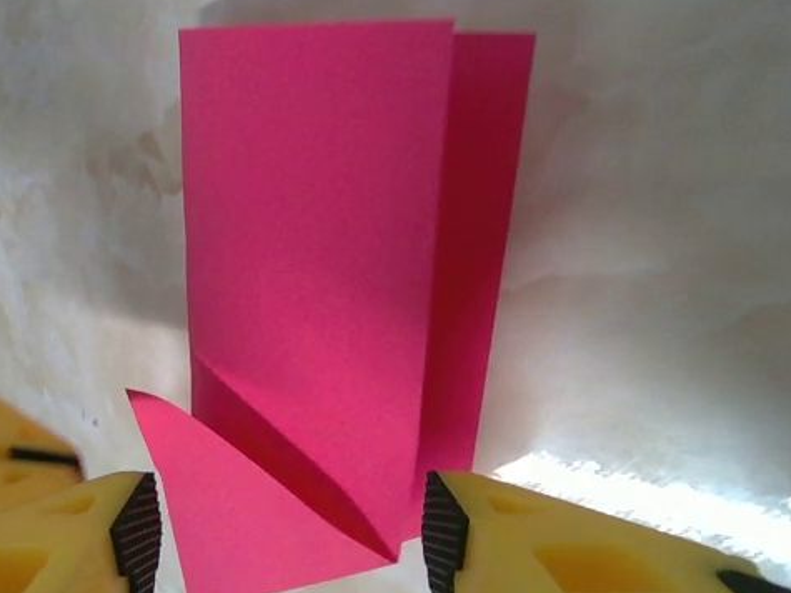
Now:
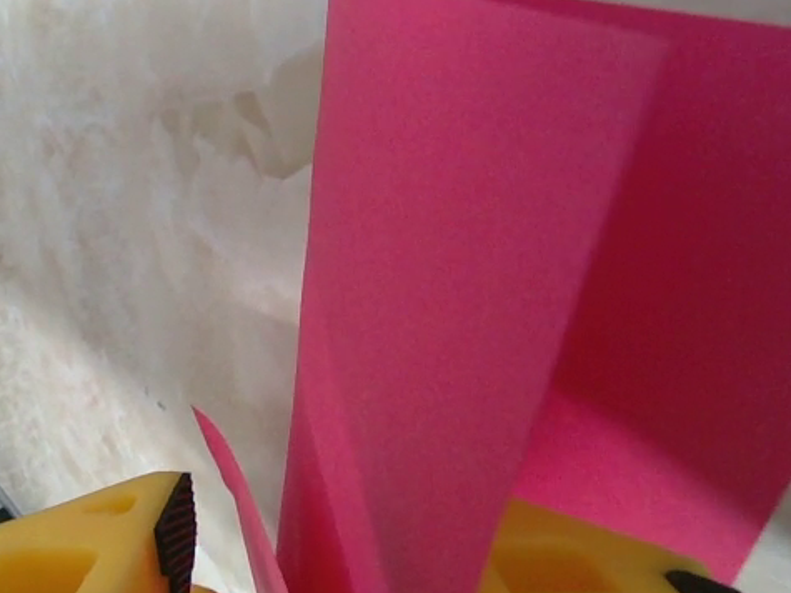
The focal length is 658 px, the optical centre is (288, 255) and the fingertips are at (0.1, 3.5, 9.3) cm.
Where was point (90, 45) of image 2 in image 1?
[31, 119]
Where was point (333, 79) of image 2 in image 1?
[190, 108]
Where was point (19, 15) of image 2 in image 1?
out of view
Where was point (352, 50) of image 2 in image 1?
[202, 84]
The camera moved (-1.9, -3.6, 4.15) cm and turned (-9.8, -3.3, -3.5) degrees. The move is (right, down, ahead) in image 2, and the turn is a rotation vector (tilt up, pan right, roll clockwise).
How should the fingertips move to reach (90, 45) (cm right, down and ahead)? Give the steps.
Match in image 1: (31, 119)
Lens distortion: small
Without the rotation = (31, 119) rotated by (9.8, 3.3, 3.5) degrees = (74, -15)
Disparity in y = -15 - 45 = -60 px
Pixels from centre = -15 - 255 = -270 px
Depth = (focal length · move down - pixels from centre · move ahead) / disparity = (658 · (-3.6) - (-270) · 4.15) / (-60) = (-2368.8 - (-1120.5)) / (-60) = -1248.3 / (-60) = 20.8 cm
Right of the camera = (x - centre x) · depth / focal length = (90 - 288) · 20.8 / 658 = -6.3 cm
Down from the camera = (y - centre y) · depth / focal length = (45 - 255) · 20.8 / 658 = -6.6 cm
From the fingertips = (right, down, depth) - fingertips = (-6.3, -6.6, 20.8) - (0.1, 3.5, 9.3) = (-6.4, -10.1, 11.5) cm
Between the fingers? no
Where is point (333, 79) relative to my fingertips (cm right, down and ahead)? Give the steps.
Match in image 1: (190, 108)
Lens distortion: small
Without the rotation = (190, 108) rotated by (9.8, 3.3, 3.5) degrees = (237, -20)
Disparity in y = -20 - 79 = -99 px
Pixels from centre = -20 - 255 = -275 px
Depth = (focal length · move down - pixels from centre · move ahead) / disparity = (658 · (-3.6) - (-275) · 4.15) / (-99) = (-2368.8 - (-1141.25)) / (-99) = -1227.55 / (-99) = 12.4 cm
Right of the camera = (x - centre x) · depth / focal length = (333 - 288) · 12.4 / 658 = 0.8 cm
Down from the camera = (y - centre y) · depth / focal length = (79 - 255) · 12.4 / 658 = -3.3 cm
From the fingertips = (right, down, depth) - fingertips = (0.8, -3.3, 12.4) - (0.1, 3.5, 9.3) = (0.7, -6.8, 3.1) cm
Between the fingers? no
